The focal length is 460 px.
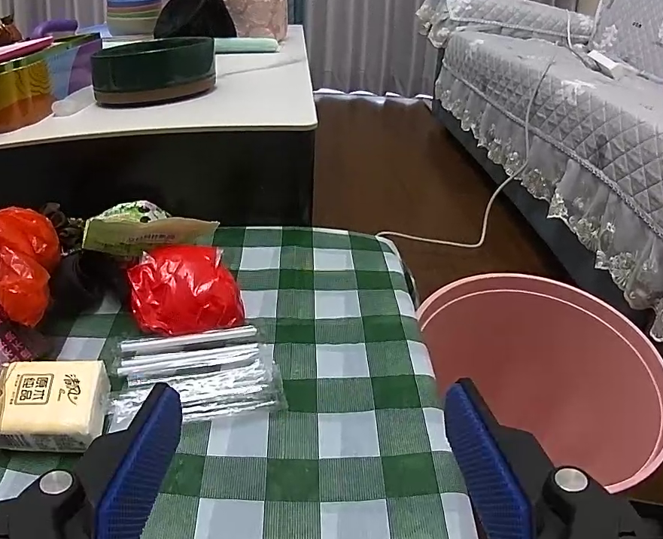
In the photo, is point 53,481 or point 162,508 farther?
point 162,508

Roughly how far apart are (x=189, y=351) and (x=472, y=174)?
1.281 m

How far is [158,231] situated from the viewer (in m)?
0.313

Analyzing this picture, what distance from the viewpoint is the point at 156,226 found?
307 millimetres

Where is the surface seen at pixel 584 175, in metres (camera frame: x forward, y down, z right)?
(0.761, -0.177, 0.474)

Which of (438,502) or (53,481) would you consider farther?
(438,502)

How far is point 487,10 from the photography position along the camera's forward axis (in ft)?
4.831

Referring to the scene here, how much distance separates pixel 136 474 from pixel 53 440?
17.6cm

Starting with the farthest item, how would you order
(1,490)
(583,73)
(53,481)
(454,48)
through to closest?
1. (454,48)
2. (583,73)
3. (1,490)
4. (53,481)

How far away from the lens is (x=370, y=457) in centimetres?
23.2

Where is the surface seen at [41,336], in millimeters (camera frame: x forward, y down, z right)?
(277, 47, -204)

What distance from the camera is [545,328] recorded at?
446 millimetres

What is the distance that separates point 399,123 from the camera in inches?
72.17

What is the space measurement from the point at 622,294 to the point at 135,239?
2.388 ft

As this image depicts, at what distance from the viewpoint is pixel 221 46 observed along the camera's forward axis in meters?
0.737

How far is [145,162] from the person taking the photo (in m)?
0.379

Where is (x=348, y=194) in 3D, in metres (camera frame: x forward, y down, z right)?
(1.217, -0.199, 0.044)

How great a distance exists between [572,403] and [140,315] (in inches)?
17.21

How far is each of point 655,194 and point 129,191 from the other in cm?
69.7

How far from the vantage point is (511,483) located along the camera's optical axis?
71 millimetres

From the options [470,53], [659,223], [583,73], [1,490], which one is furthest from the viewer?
[470,53]

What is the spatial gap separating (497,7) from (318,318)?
1.668 metres
